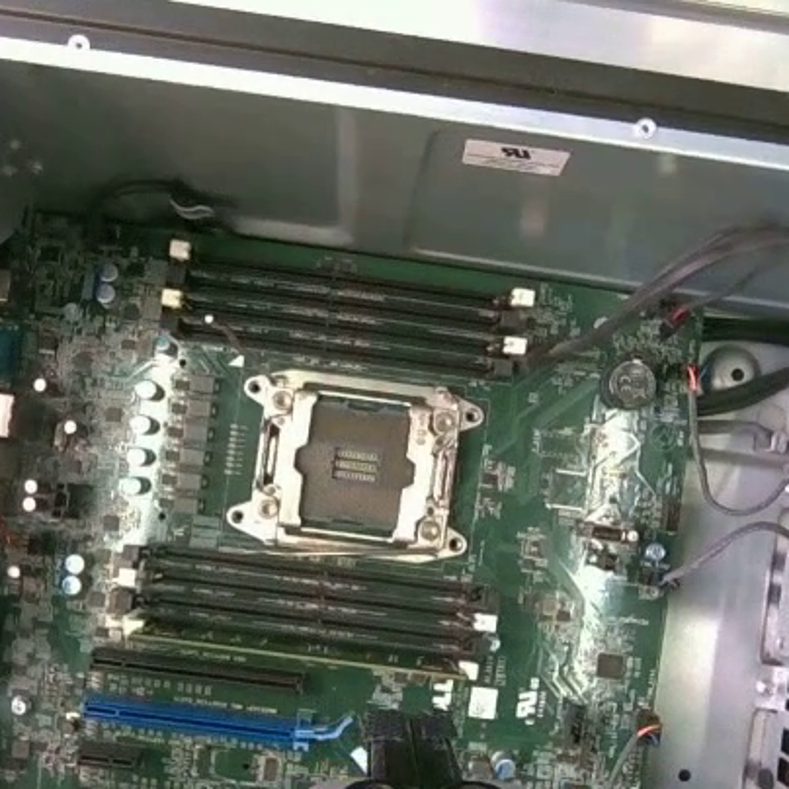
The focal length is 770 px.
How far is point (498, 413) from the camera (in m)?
0.335
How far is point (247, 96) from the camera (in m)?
0.192
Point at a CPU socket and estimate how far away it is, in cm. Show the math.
Location: (356, 450)
Endpoints: (257, 456), (453, 479)
Size in pixels = √((453 - 257)² + (479 - 456)²) = 197 px
Real size ≈ 8.4 cm
Distance = focal length · real size / size in pixels = 770 · 8.4 / 197 = 32.8 cm
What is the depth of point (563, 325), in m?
0.336
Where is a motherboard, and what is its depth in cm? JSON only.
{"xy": [286, 483], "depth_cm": 32.7}
